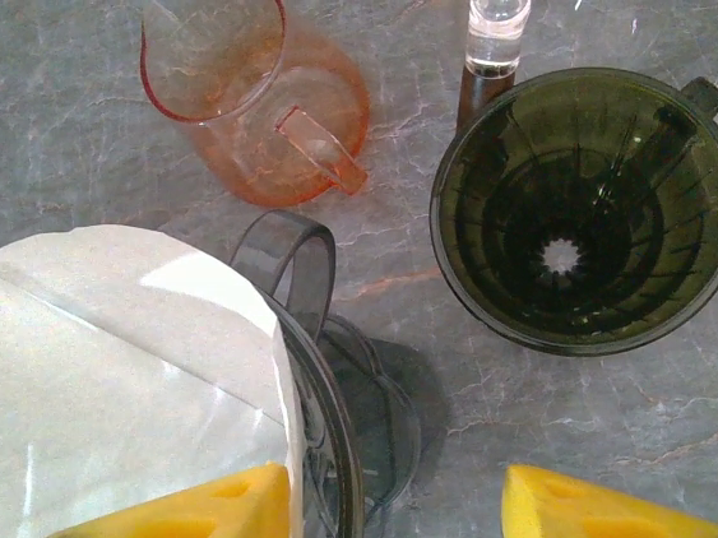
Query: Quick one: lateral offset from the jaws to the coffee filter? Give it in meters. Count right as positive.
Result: -0.061
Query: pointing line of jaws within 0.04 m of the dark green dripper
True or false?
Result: false
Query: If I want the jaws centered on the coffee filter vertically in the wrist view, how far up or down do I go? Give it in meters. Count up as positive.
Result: 0.013
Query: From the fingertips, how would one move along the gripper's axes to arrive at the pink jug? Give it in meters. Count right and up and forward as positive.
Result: -0.060, 0.059, 0.161
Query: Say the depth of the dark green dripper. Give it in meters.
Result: 0.234
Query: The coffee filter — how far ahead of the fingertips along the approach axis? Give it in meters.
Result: 0.025
